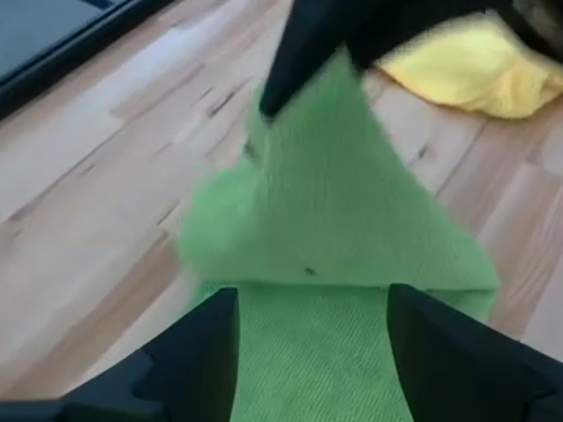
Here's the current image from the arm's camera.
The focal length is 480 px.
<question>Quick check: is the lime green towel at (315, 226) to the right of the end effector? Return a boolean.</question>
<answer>true</answer>
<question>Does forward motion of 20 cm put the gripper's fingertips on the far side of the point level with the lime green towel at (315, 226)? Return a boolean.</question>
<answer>true</answer>
